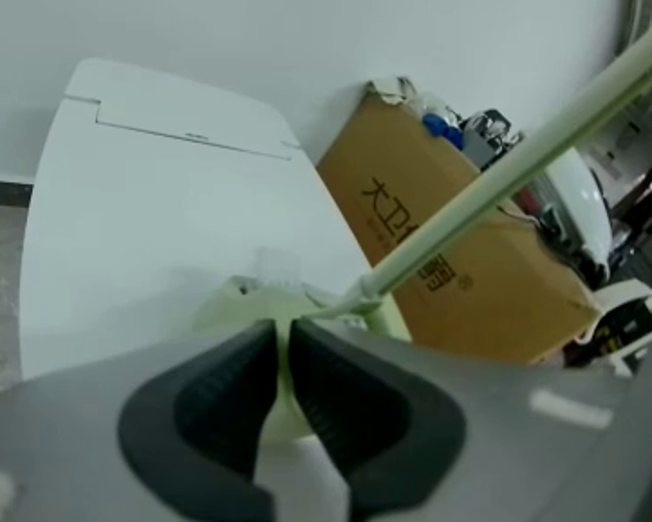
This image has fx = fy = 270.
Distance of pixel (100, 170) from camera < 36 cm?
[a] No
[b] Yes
b
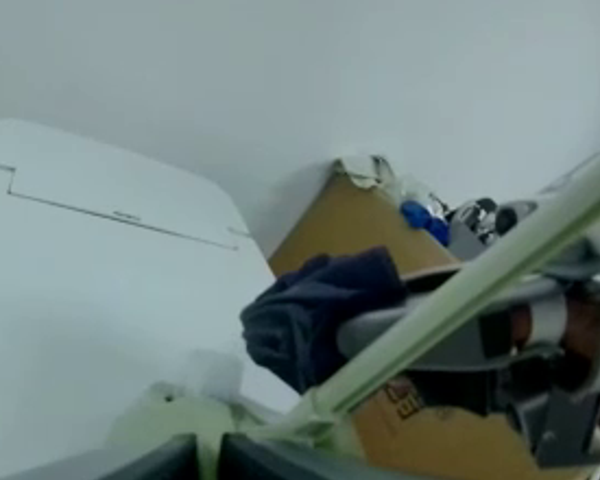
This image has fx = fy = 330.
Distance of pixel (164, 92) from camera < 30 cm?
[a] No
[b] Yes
a
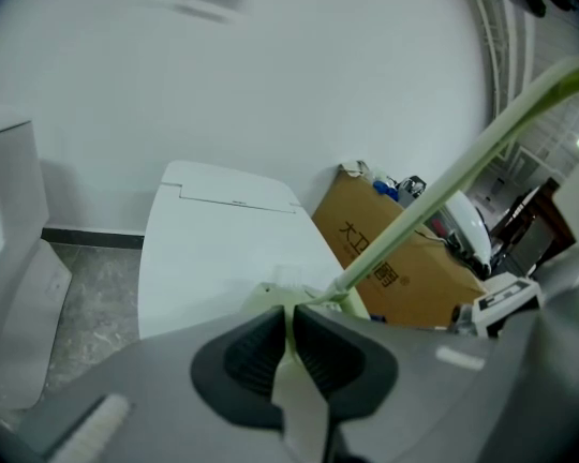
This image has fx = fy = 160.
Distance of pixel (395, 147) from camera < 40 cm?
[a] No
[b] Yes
a
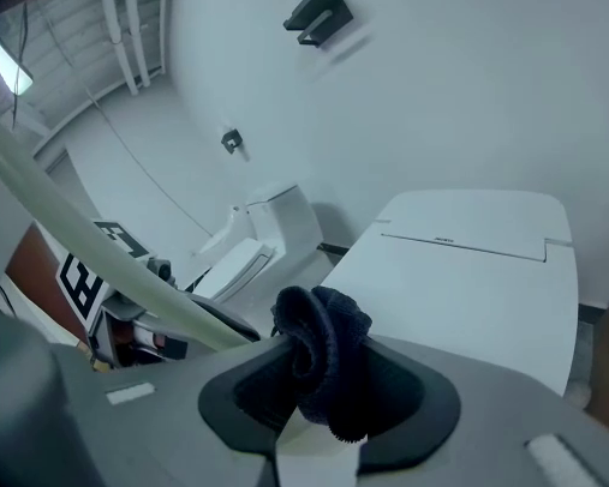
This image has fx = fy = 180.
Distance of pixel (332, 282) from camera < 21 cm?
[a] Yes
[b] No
b
